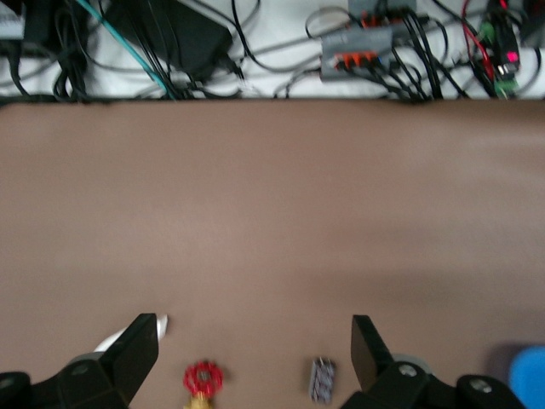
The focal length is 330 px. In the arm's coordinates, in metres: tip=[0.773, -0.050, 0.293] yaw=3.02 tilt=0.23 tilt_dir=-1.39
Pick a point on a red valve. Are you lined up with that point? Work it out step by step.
Red valve: pixel (203, 378)
Going straight down, the gripper lands at: (283, 280)
Error right in the picture ~ -0.104 m
Error up in the picture ~ -0.121 m
Picture right, in the arm's axes = (cos(yaw), sin(yaw)) = (cos(3.02), sin(3.02)) = (-0.993, 0.121)
Picture up, in the arm's axes = (-sin(yaw), cos(yaw)) = (-0.121, -0.993)
Move = error right * picture right + error up * picture up = -0.104 * (-0.993, 0.121) + (-0.121) * (-0.121, -0.993) = (0.118, 0.108) m
Goal = tip + move = (0.773, -0.050) + (0.118, 0.108) = (0.891, 0.058) m
Length of the move = sqrt(0.118**2 + 0.108**2) = 0.160 m
Lined up (within 0.02 m)? 0.160 >= 0.02, so no
